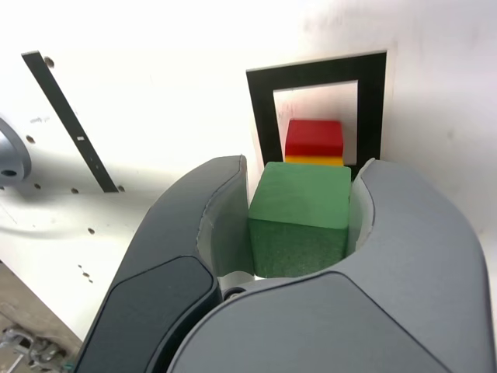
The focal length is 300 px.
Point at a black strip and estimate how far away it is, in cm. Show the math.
Location: (33, 58)
Edge pixels: (29, 53), (109, 191)
Apparent size = √((109 − 29)² + (191 − 53)²) = 160 px
True size ≈ 14.7 cm
Depth = focal length × true size / apparent size = 300 × 14.7 / 160 = 27.6 cm
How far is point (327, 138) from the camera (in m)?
0.215
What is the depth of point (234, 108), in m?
0.248
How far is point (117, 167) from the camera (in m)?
0.314
